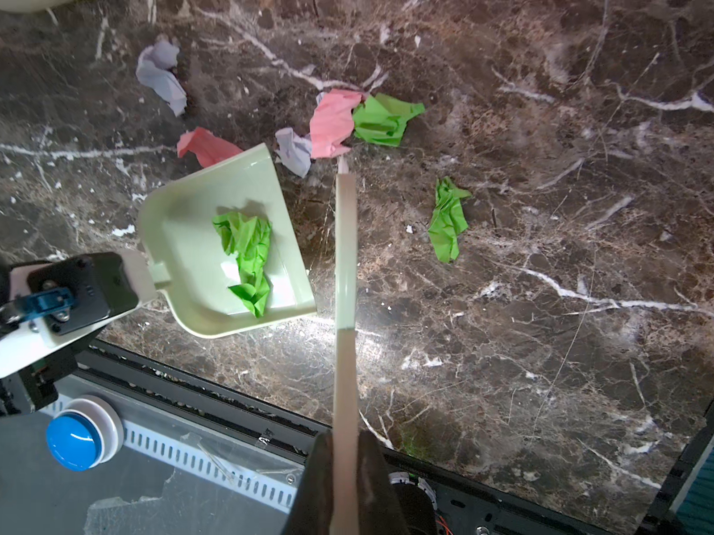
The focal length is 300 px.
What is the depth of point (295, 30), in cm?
28.6
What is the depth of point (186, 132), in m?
0.318
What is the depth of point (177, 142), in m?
0.322
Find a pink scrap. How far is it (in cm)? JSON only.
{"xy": [331, 123], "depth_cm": 27.8}
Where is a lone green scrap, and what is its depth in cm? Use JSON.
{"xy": [446, 222], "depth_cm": 28.2}
